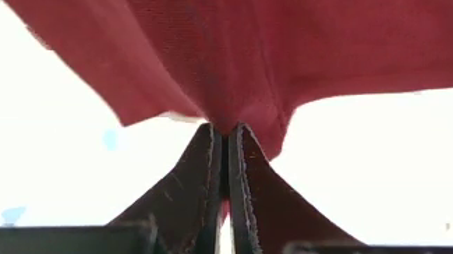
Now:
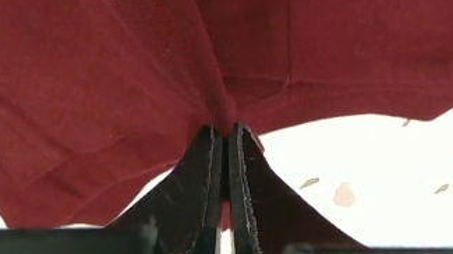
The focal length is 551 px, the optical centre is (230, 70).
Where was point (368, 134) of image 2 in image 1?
out of view
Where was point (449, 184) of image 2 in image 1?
out of view
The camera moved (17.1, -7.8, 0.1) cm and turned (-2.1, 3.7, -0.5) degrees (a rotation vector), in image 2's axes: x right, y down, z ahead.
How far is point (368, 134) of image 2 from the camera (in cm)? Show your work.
Same point in image 1: out of view, so can't triangulate
Estimated depth ~ 24.9 cm
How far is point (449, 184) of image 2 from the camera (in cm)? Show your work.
Same point in image 1: out of view, so can't triangulate
Estimated depth ~ 27.6 cm
